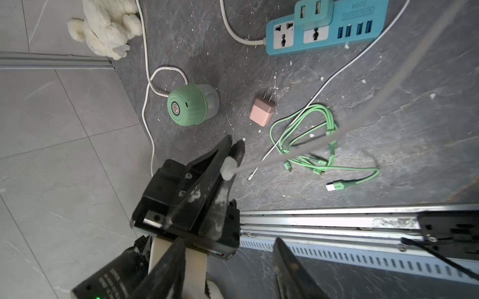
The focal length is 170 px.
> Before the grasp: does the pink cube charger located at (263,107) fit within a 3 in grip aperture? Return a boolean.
True
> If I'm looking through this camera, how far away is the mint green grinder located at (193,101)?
36.1 cm.
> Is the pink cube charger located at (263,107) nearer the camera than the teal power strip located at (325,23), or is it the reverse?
The teal power strip.
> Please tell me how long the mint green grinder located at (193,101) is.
12.3 cm.
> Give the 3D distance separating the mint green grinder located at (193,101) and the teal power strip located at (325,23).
25.5 cm.
